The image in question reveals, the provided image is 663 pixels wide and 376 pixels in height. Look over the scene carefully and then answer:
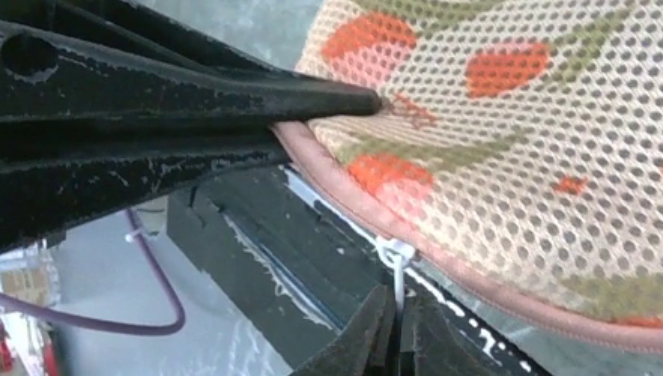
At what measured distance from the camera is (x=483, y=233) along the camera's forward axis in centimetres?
12.0

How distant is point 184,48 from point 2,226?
0.229ft

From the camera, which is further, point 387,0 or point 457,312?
point 457,312

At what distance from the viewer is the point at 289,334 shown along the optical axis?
40.7 cm

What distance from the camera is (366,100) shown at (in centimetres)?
16.3

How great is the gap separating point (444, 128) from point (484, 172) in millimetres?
20

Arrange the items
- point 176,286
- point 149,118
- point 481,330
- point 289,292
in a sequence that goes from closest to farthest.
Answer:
point 149,118, point 481,330, point 289,292, point 176,286

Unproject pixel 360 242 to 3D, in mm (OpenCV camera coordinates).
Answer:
(16, 29, 346)

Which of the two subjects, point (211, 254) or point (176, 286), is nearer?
point (211, 254)

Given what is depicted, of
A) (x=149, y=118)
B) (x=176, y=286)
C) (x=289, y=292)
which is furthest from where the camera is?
(x=176, y=286)

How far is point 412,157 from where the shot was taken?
0.136 meters

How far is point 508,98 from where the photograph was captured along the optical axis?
0.466 feet

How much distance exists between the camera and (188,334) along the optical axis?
0.548 m

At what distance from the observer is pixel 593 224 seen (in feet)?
0.372

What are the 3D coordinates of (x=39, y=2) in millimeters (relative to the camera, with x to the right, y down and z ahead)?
(-66, -42, 162)

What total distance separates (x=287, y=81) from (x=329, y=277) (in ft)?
0.720

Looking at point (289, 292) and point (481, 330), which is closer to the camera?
point (481, 330)

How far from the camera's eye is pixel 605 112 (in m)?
0.126

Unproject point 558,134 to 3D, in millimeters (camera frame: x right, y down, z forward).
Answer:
(46, -11, 128)

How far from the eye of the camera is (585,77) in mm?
133

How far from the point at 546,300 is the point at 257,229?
0.331m

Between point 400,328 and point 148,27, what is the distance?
114mm

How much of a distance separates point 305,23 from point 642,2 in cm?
25.0
